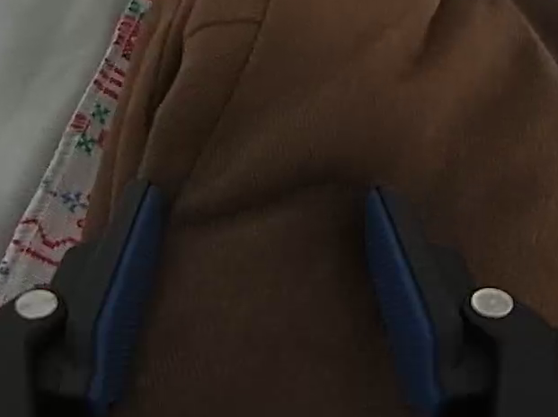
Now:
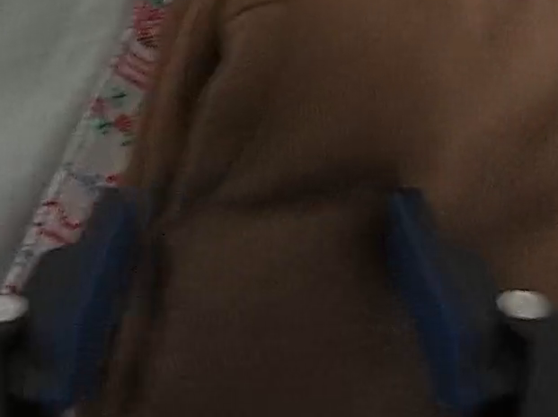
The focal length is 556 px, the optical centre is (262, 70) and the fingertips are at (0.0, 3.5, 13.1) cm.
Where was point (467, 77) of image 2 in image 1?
[446, 76]
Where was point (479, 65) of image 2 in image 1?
[455, 65]
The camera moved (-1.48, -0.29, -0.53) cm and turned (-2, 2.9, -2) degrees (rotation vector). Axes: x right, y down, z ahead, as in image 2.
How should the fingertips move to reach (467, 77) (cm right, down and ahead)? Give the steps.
Same point in image 1: (446, 76)
Lens distortion: small
With the camera's turn undone = (446, 76) rotated by (2, -2.9, 2) degrees = (415, 62)
Shift in x = 415 - 467 = -52 px
Pixels from centre = 415 - 262 = 153 px
Depth = (focal length * move right - pixels from centre * move ahead) / shift = (556 * (-1.48) - 153 * (-0.53)) / (-52) = (-822.88 - (-81.09)) / (-52) = -741.79 / (-52) = 14.3 cm
Right of the camera ≈ 5.6 cm
Down from the camera ≈ 0.2 cm
From the fingertips = (right, down, depth) - fingertips = (5.6, 0.2, 14.3) - (0.0, 3.5, 13.1) = (5.6, -3.3, 1.2) cm
Between the fingers? no
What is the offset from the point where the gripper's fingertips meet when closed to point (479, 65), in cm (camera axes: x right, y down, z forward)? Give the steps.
Same point in image 1: (455, 65)
Lens distortion: significant, but it mostly cancels in the depth
With the camera's turn undone = (455, 65) rotated by (2, -2.9, 2) degrees = (425, 52)
Shift in x = 425 - 479 = -54 px
Pixels from centre = 425 - 262 = 163 px
Depth = (focal length * move right - pixels from centre * move ahead) / shift = (556 * (-1.48) - 163 * (-0.53)) / (-54) = (-822.88 - (-86.39)) / (-54) = -736.49 / (-54) = 13.6 cm
Right of the camera ≈ 5.6 cm
Down from the camera ≈ -0.1 cm
From the fingertips = (right, down, depth) - fingertips = (5.6, -0.1, 13.6) - (0.0, 3.5, 13.1) = (5.6, -3.6, 0.5) cm
Between the fingers? no
